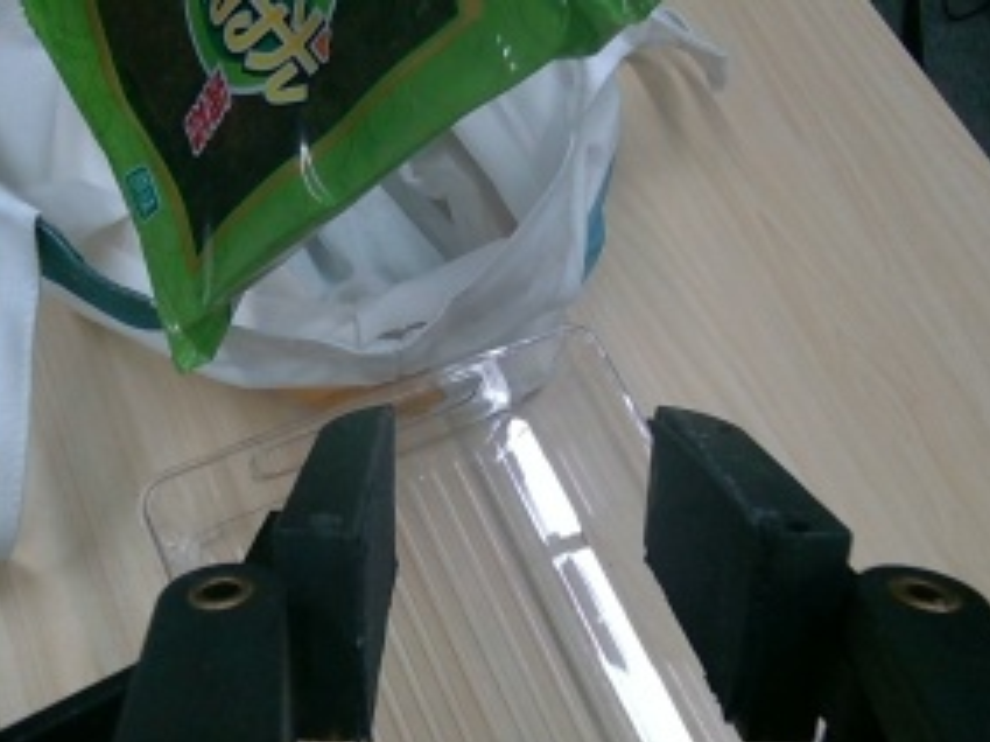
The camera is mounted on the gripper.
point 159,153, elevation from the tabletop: 5.7 inches.
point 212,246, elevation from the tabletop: 5.7 inches.
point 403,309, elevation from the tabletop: 3.0 inches.
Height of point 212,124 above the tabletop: 6.3 inches.
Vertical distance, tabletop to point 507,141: 2.7 inches.
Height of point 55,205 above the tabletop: 1.9 inches.
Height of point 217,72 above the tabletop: 6.6 inches.
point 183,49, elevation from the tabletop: 6.5 inches.
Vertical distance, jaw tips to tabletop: 7.8 inches.
